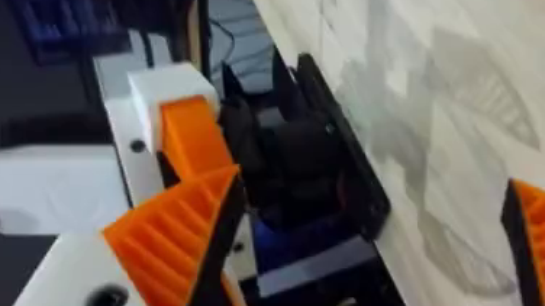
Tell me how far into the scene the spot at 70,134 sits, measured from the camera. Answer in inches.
14.6 in
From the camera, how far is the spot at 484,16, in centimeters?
28.3 cm
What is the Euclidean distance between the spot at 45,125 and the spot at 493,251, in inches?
11.9 in
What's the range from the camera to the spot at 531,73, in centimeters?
25.7 cm
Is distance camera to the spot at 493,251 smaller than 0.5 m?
yes
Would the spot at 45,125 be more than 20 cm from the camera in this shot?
yes
